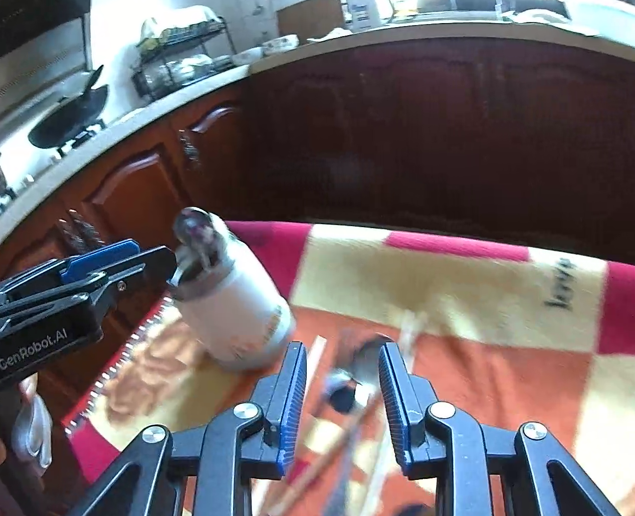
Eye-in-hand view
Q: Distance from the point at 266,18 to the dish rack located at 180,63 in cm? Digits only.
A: 60.4
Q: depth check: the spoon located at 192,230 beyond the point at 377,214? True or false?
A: False
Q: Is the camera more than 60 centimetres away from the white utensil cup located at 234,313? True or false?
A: False
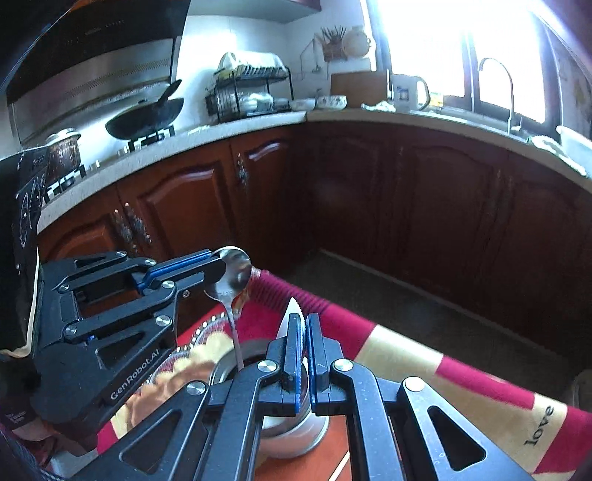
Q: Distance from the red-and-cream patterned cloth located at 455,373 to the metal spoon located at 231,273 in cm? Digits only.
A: 25.7
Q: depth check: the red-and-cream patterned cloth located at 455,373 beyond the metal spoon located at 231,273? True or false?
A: True
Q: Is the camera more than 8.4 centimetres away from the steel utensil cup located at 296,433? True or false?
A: True
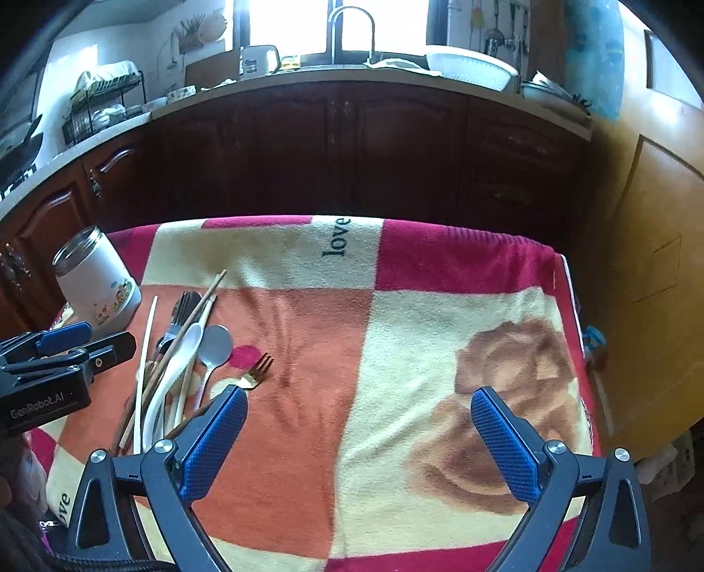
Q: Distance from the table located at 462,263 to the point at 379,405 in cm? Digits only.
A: 18.9
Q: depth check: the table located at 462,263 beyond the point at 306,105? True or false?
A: False
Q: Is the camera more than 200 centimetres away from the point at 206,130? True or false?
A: False
